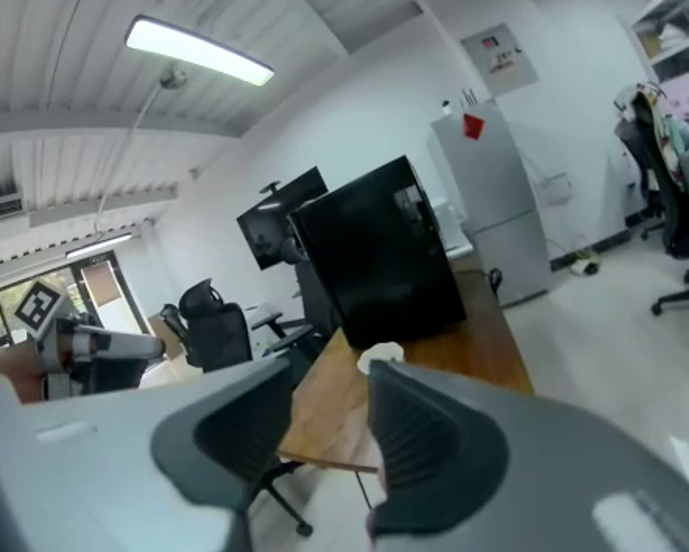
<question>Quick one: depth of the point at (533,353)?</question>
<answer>1.22 m</answer>
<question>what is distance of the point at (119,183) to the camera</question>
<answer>2.19 m</answer>
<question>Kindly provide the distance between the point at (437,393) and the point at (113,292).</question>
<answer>5.65 m</answer>
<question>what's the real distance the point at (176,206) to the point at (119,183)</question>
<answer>1.24 m</answer>
